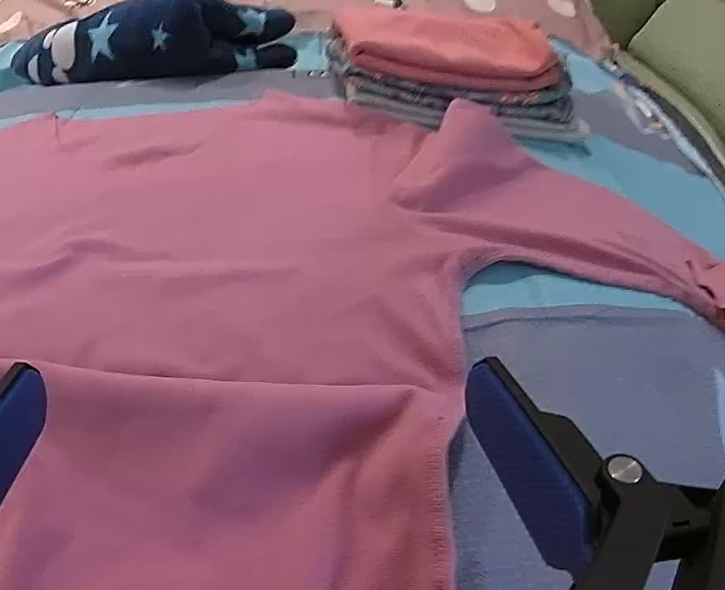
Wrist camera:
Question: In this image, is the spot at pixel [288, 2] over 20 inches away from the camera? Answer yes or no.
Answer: yes

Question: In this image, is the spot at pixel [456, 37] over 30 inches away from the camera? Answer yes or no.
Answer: no

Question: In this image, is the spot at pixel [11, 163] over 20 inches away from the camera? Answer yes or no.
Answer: no

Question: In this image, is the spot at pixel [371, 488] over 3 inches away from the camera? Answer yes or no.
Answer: yes

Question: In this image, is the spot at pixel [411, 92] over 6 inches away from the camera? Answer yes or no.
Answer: yes

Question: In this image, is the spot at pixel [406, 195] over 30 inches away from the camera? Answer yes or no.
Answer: no

